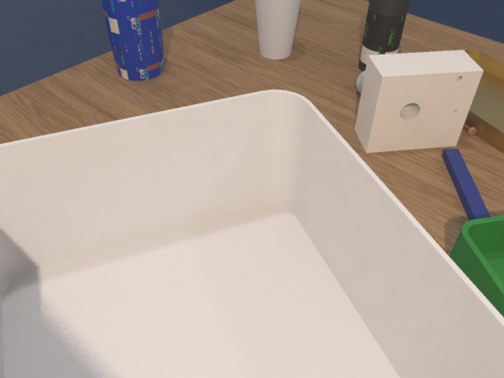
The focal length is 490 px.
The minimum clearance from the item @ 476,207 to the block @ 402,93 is 1.9 centimetres.
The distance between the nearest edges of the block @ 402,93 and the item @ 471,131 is 2.2 centimetres.
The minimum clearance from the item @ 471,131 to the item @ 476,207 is 5.3 centimetres.
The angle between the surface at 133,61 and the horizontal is 87 degrees.
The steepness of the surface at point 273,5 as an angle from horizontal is 84 degrees.
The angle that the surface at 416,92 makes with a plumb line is 0 degrees.
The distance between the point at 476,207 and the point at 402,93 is 15.6 centimetres.
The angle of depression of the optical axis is 43 degrees.
